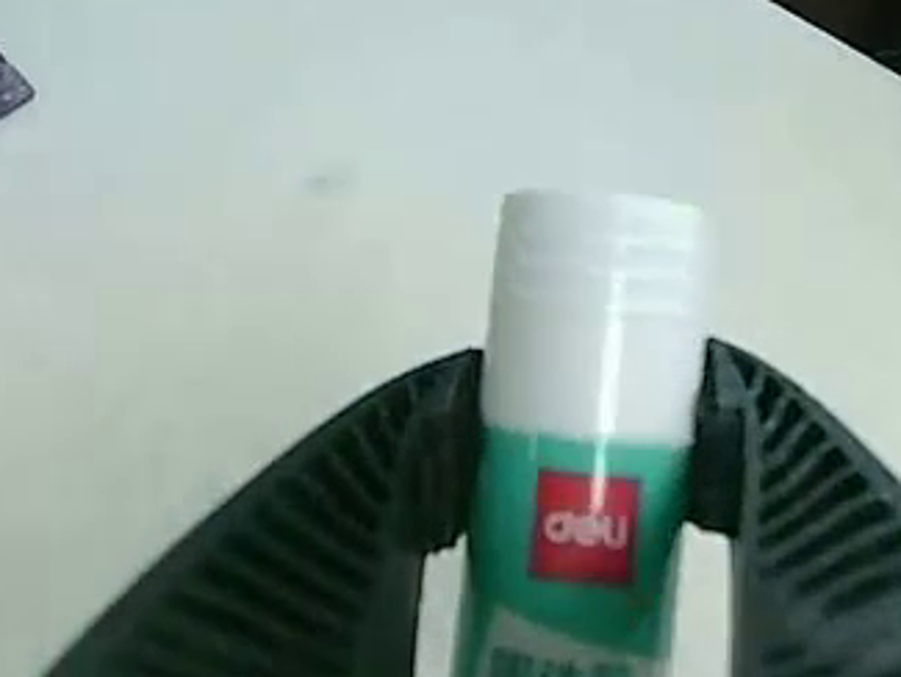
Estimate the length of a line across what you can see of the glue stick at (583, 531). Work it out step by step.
Real span ≈ 2.1 cm
Edge pixels: (471, 520), (678, 542)
Apparent span = √((678 - 471)² + (542 - 520)²) = 208 px
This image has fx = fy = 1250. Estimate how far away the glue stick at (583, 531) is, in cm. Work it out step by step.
Depth = focal length · real span / apparent span = 1250 · 2.1 / 208 = 12.6 cm
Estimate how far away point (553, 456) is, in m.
0.124
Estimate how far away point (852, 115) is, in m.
0.501
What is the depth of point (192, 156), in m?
0.444
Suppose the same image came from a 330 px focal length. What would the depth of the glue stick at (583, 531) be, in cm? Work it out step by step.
Depth = focal length · real span / apparent span = 330 · 2.1 / 208 = 3.3 cm
